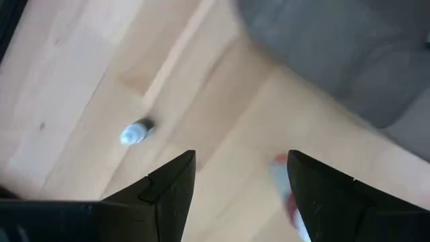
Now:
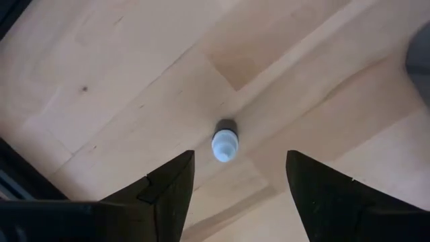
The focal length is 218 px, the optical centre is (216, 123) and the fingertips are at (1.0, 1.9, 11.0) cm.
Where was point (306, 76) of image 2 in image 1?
[188, 69]
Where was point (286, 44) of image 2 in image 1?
[166, 50]
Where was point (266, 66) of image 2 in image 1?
[157, 71]
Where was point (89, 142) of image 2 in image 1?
[55, 166]
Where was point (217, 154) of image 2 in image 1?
[126, 141]
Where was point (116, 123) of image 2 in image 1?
[70, 145]
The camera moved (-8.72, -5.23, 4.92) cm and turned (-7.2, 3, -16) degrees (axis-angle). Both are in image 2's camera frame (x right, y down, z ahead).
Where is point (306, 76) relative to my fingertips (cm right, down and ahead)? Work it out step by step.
Match in image 1: (188, 69)
Lens distortion: small
Corrected for the turn = (188, 69) rotated by (7.2, -3, 16) degrees = (196, 31)
Disparity in x = 196 - 306 = -110 px
Pixels from centre = 196 - 216 = -20 px
Depth = (focal length × move right - pixels from centre × move ahead) / disparity = (218 × (-8.72) - (-20) × 4.92) / (-110) = (-1900.96 - (-98.4)) / (-110) = -1802.56 / (-110) = 16.4 cm
Right of the camera = (x - centre x) × depth / focal length = (306 - 216) × 16.4 / 218 = 6.8 cm
Down from the camera = (y - centre y) × depth / focal length = (76 - 123) × 16.4 / 218 = -3.5 cm
Offset = (right, down, depth) - fingertips = (6.8, -3.5, 16.4) - (1.0, 1.9, 11.0) = (5.8, -5.4, 5.4) cm
Between the fingers? no
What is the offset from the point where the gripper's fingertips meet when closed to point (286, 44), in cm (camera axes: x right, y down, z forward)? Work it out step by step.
Match in image 1: (166, 50)
Lens distortion: small
Corrected for the turn = (166, 50) rotated by (7.2, -3, 16) degrees = (178, 4)
Disparity in x = 178 - 286 = -108 px
Pixels from centre = 178 - 216 = -38 px
Depth = (focal length × move right - pixels from centre × move ahead) / disparity = (218 × (-8.72) - (-38) × 4.92) / (-108) = (-1900.96 - (-186.96)) / (-108) = -1714 / (-108) = 15.9 cm
Right of the camera = (x - centre x) × depth / focal length = (286 - 216) × 15.9 / 218 = 5.1 cm
Down from the camera = (y - centre y) × depth / focal length = (44 - 123) × 15.9 / 218 = -5.8 cm
Offset = (right, down, depth) - fingertips = (5.1, -5.8, 15.9) - (1.0, 1.9, 11.0) = (4.1, -7.7, 4.9) cm
Between the fingers? no
